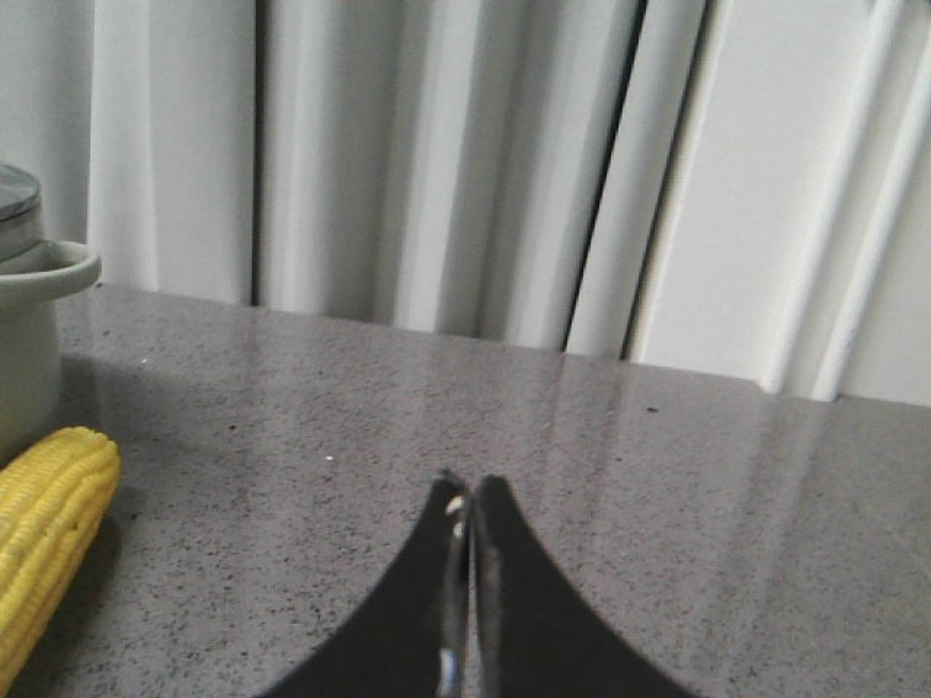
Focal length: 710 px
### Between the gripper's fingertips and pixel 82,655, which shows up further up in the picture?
In the picture, the gripper's fingertips appear further up.

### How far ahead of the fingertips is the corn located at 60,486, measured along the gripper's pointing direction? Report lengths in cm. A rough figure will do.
Around 16 cm to go.

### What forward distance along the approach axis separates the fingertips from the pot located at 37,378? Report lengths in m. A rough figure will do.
Roughly 0.22 m ahead of the tips.

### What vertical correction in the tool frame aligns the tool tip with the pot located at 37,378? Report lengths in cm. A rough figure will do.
Shift 7 cm down.

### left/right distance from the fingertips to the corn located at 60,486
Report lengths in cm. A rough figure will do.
Just about 17 cm to the left.

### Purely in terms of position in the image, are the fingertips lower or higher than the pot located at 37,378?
The fingertips are lower in the image.

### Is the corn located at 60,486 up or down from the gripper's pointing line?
The gripper should go down.

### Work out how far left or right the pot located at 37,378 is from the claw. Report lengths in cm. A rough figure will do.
Maybe 21 cm to the left.

